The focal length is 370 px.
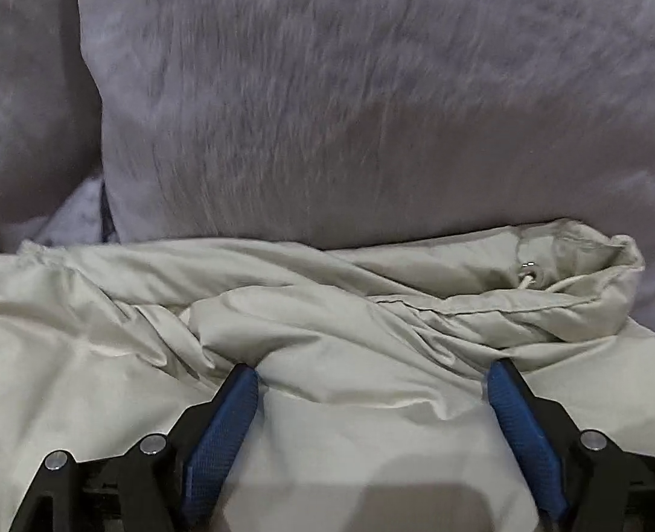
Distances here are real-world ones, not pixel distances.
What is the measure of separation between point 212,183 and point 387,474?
0.473 feet

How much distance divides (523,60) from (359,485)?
6.27 inches

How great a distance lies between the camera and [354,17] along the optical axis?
0.12 meters

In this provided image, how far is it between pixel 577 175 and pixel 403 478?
14.4cm

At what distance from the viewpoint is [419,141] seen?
138mm

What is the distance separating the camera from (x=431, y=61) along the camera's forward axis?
120 mm

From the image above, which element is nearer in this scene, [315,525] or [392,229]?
[315,525]

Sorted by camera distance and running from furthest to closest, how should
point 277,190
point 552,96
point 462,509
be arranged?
1. point 277,190
2. point 552,96
3. point 462,509

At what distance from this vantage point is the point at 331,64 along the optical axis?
0.414 feet

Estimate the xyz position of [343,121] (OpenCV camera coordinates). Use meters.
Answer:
(0.005, -0.057, 0.138)

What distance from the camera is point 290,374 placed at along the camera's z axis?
0.402ft

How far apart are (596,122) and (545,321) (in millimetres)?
92

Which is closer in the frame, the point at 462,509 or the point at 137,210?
the point at 462,509

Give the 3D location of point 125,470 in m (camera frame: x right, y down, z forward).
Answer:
(-0.048, 0.046, 0.066)

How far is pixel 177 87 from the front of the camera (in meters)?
0.14

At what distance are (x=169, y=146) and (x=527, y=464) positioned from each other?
0.624 ft

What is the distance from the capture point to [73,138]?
0.614ft

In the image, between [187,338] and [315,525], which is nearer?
[315,525]

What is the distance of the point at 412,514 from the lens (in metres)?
0.08

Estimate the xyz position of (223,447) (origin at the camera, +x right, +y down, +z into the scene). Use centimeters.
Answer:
(-3.0, 4.9, 9.0)

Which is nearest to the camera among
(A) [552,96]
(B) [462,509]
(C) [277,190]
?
(B) [462,509]

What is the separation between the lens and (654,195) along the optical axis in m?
0.13

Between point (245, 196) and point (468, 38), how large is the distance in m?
0.12
